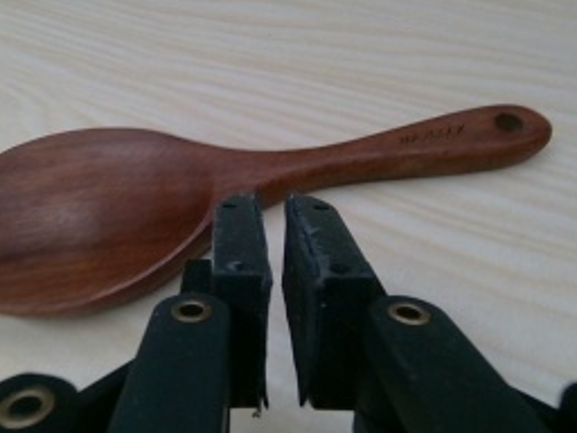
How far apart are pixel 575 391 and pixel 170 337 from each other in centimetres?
5.0

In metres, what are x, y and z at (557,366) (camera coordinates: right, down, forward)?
(0.073, 0.041, 0.147)

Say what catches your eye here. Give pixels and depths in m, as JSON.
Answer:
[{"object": "dark wooden spoon", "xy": [118, 206], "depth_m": 0.154}]

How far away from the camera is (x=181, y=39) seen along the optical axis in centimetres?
23.3

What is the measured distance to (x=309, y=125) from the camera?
0.658 feet

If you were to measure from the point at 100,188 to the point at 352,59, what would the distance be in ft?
0.43

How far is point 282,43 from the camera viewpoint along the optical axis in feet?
0.76

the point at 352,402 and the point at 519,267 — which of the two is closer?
the point at 352,402

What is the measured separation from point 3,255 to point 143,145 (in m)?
0.06

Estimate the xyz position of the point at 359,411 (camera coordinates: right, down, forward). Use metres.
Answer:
(0.010, 0.029, 0.077)

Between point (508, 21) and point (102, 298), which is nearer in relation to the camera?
point (102, 298)

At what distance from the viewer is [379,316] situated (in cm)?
7.2

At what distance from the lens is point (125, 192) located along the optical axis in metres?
0.16

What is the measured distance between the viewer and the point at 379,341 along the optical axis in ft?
0.23

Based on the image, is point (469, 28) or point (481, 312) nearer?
point (481, 312)

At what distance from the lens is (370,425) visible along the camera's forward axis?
74mm

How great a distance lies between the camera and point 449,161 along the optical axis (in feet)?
0.59

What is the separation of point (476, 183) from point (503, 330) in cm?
5.6
